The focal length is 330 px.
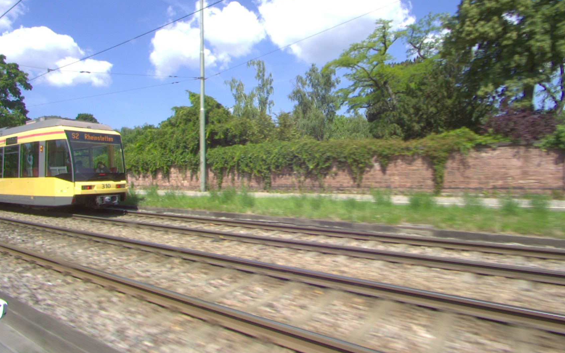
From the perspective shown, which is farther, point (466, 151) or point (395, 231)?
point (466, 151)

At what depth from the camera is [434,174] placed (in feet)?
44.9

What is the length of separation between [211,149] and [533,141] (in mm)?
16349

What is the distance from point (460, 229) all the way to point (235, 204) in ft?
23.4

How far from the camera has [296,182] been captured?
1740 centimetres

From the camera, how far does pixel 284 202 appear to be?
36.7 ft

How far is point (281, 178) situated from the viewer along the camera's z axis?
58.9 ft

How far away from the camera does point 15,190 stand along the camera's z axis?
1346 cm

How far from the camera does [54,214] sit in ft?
41.5

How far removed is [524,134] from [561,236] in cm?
781

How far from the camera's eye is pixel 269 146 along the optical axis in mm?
18269

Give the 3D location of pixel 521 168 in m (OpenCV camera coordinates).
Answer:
(9.15, -0.28, 12.10)

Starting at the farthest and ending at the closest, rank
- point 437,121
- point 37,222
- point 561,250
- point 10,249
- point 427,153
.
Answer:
point 437,121 → point 427,153 → point 37,222 → point 10,249 → point 561,250

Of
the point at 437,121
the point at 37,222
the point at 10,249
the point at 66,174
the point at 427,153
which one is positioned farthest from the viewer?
the point at 437,121

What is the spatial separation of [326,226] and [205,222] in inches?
154

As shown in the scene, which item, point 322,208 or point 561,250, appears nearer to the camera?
point 561,250

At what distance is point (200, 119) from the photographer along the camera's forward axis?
20626 millimetres

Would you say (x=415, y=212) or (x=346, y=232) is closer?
(x=346, y=232)

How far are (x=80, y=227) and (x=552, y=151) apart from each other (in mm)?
16037

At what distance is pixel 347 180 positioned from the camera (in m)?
15.9

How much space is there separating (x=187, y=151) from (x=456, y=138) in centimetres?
1583

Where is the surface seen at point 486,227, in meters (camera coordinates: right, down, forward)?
(4.36, 1.04, 6.79)

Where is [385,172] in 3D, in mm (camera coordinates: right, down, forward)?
(4751, -191, 14890)
